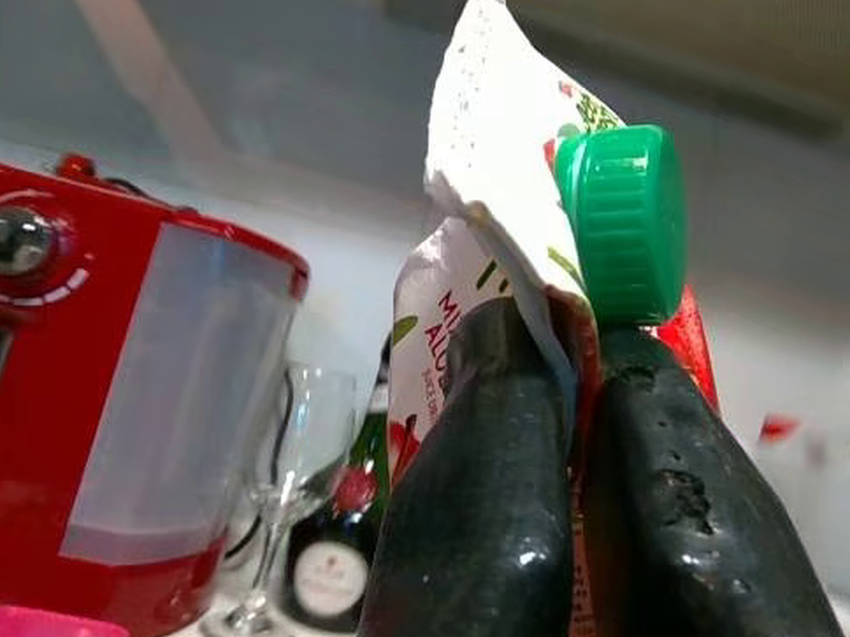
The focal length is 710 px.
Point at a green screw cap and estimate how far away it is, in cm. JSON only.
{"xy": [620, 223], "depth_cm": 8.7}
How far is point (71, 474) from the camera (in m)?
0.429
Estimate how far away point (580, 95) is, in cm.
11.4
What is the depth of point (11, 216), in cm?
43.9
